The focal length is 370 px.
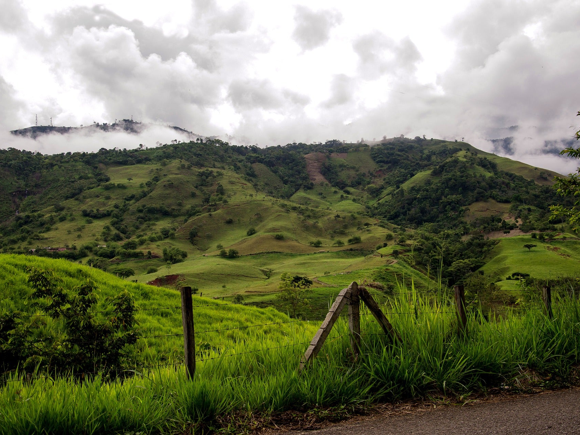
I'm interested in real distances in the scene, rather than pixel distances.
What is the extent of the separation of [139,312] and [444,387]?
1128 centimetres

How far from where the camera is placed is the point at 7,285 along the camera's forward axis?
11019 millimetres

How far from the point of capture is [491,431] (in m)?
3.55

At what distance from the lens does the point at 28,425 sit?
11.2ft

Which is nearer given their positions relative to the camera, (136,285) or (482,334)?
(482,334)

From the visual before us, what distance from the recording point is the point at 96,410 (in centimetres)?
372

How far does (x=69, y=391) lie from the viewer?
4.02 meters

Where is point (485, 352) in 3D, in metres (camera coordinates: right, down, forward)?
(2.52, 1.74, 4.78)

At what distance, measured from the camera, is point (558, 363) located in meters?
4.92

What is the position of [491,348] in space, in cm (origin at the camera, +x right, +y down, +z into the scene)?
(268, 174, 492)

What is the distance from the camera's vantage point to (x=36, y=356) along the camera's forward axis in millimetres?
5545

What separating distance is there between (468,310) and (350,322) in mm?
2260

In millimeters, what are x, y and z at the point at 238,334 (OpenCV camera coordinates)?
(-1813, 4118, 13048)

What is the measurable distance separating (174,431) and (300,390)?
4.49 feet

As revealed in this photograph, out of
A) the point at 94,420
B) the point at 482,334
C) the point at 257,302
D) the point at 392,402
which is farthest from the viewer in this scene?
the point at 257,302

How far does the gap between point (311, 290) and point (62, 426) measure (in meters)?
52.1

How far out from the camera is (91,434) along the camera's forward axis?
3479mm

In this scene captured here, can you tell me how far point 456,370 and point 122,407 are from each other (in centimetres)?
385

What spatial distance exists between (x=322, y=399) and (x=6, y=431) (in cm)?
301

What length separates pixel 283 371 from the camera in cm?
453

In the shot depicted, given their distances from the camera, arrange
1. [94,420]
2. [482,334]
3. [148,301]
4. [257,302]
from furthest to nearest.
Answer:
[257,302], [148,301], [482,334], [94,420]

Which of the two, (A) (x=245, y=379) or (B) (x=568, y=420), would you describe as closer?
(B) (x=568, y=420)

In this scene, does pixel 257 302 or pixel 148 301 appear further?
pixel 257 302
